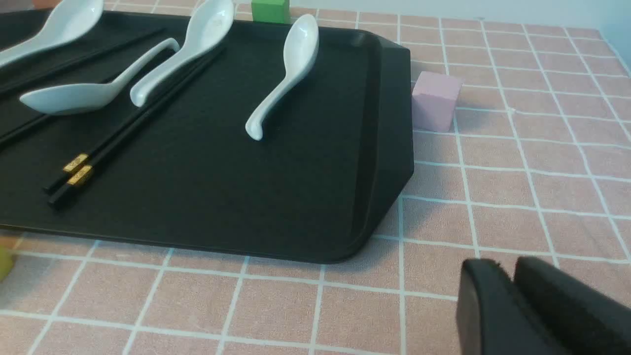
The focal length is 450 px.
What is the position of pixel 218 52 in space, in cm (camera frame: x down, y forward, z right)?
(-14.6, 50.8, -11.0)

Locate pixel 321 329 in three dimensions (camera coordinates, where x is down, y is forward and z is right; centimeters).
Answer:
(8.8, 26.6, 0.4)

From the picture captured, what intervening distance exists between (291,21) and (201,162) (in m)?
0.29

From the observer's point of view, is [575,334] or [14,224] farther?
[14,224]

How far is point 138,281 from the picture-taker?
289mm

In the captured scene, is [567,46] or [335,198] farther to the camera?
[567,46]

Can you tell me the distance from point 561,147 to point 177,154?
33.6cm

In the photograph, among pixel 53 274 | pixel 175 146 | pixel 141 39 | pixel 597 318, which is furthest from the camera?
pixel 141 39

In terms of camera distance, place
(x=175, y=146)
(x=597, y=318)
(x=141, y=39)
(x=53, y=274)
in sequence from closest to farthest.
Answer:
(x=597, y=318), (x=53, y=274), (x=175, y=146), (x=141, y=39)

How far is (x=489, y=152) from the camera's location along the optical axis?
0.39 m

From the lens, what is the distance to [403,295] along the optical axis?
28.3cm

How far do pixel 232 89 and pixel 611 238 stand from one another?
35.1 centimetres

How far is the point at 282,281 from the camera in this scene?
290 mm

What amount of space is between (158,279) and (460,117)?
0.30m

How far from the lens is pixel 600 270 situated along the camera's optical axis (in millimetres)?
301

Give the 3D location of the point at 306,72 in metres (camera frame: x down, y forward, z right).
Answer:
(-0.110, 0.448, -0.009)

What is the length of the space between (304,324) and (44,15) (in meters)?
0.52

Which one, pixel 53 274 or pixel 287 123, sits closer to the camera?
pixel 53 274

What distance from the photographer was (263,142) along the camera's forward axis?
0.39m

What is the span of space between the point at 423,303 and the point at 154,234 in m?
0.19

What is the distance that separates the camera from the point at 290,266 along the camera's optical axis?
0.981ft

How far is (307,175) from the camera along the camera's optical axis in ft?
1.19

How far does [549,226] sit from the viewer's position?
0.33 metres
